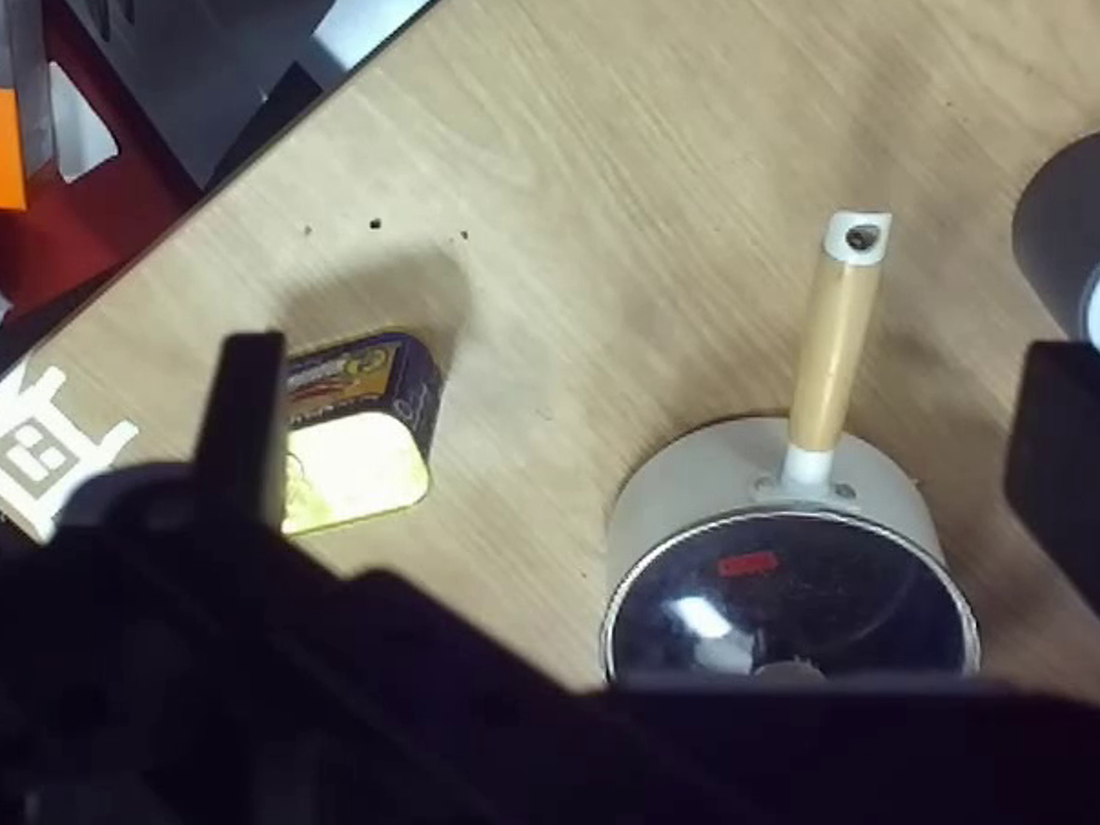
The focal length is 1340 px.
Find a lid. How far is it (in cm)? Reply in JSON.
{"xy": [787, 592], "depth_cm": 59.8}
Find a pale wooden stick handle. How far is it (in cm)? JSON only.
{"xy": [844, 286], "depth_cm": 53.4}
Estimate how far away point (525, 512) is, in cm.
72.5
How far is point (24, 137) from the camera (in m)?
0.85
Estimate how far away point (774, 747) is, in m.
0.09
